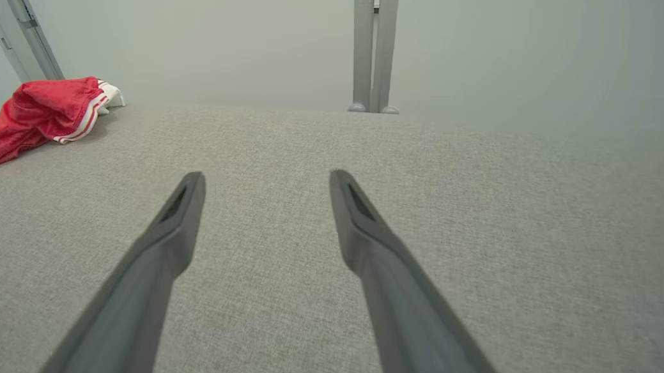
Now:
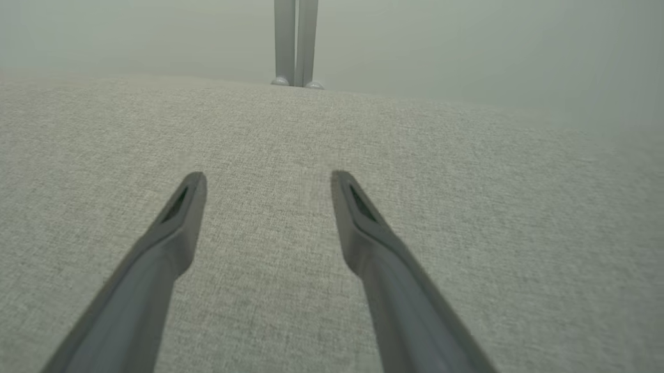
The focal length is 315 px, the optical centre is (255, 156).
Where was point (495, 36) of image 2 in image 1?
[569, 61]
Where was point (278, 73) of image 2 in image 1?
[355, 100]
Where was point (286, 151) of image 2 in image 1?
[398, 164]
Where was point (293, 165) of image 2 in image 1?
[406, 174]
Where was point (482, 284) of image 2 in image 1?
[562, 252]
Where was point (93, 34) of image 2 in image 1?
[193, 72]
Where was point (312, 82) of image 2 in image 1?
[388, 107]
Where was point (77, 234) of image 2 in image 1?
[266, 218]
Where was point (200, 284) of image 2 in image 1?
hidden
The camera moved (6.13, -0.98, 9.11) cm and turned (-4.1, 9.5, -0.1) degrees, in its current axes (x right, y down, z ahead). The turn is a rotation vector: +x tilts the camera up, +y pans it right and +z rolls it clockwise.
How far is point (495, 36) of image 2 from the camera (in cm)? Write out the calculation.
Match in image 1: (569, 61)
Lens distortion: too large to triangulate
Depth ≈ 48.2 cm
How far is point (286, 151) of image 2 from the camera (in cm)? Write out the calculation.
Match in image 1: (398, 164)
Lens distortion: small
With the camera's turn undone = (398, 164) rotated by (4.1, -9.5, 0.1) degrees = (339, 142)
Disparity in x = 339 - 286 = 53 px
Pixels from centre = 339 - 255 = 84 px
Depth = (focal length * move right - pixels from centre * move ahead) / disparity = (315 * 6.13 - 84 * 9.11) / 53 = (1930.95 - 765.24) / 53 = 1165.71 / 53 = 22.0 cm
